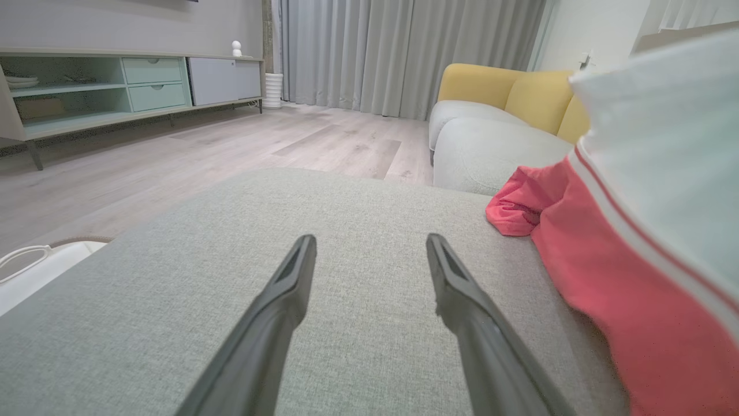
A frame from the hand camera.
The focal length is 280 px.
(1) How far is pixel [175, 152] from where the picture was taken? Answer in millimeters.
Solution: 1582 millimeters.
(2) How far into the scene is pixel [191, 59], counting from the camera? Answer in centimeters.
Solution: 184.2 centimeters.
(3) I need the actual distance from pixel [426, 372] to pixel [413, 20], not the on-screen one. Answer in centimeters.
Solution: 382.1 centimeters.
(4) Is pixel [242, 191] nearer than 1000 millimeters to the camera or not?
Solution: Yes.
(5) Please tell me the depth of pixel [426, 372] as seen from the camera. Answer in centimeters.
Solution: 18.4 centimeters.
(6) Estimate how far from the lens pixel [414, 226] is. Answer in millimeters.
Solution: 334 millimeters.
